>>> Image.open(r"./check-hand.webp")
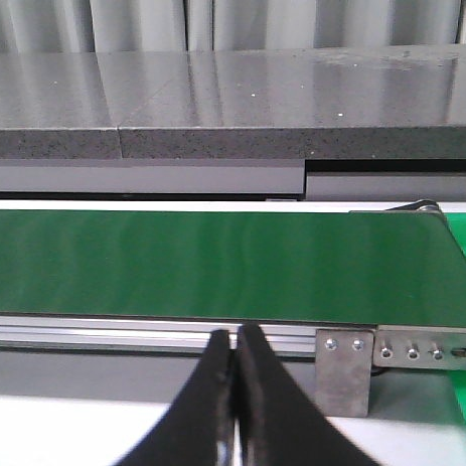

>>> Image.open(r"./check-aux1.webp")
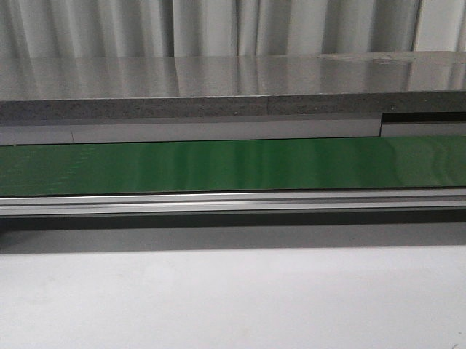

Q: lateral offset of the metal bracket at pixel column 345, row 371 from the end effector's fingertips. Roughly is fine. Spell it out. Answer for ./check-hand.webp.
right by seven centimetres
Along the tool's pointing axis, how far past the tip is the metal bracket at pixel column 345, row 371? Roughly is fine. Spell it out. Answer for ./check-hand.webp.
fifteen centimetres
